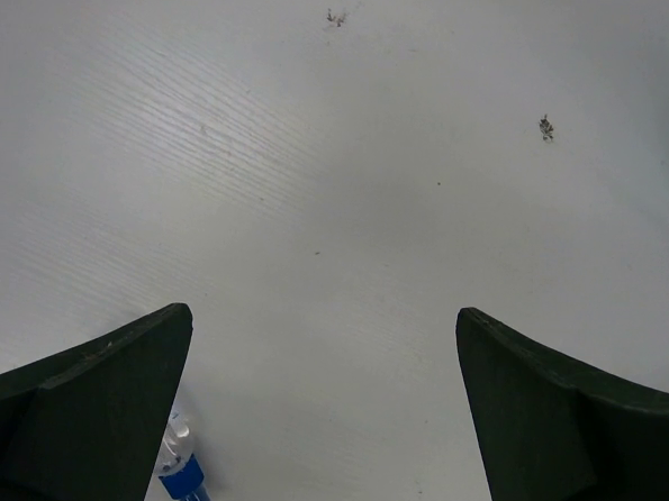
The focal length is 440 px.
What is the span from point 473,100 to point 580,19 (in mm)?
140

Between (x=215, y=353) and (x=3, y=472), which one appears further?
(x=215, y=353)

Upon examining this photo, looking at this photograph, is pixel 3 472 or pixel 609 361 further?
pixel 609 361

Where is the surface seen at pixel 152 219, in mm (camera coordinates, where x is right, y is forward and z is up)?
(-116, 279, 20)

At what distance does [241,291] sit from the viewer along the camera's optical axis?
29.4 centimetres

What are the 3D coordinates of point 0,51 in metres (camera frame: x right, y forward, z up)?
(-0.195, 0.258, 0.116)

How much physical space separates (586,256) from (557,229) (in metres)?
0.040

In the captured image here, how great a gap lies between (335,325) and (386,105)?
0.167m

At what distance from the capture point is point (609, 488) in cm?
6.5

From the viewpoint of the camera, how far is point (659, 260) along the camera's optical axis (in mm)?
409

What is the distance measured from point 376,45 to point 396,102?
1.74 inches

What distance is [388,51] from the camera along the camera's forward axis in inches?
13.09

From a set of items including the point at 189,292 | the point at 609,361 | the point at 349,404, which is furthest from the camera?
the point at 609,361

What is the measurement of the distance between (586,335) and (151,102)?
391 millimetres

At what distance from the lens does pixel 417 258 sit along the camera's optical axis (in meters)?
0.334

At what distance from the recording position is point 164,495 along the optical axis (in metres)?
0.275

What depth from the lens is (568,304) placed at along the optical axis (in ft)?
1.232

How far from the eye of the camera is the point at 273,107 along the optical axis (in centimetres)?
30.5

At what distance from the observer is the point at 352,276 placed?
31.8 centimetres

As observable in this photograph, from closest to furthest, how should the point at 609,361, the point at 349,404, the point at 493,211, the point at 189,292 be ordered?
the point at 189,292
the point at 349,404
the point at 493,211
the point at 609,361

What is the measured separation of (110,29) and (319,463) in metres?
0.318

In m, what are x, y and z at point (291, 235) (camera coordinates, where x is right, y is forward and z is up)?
(-0.030, 0.306, 0.010)

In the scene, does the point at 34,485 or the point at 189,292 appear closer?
the point at 34,485
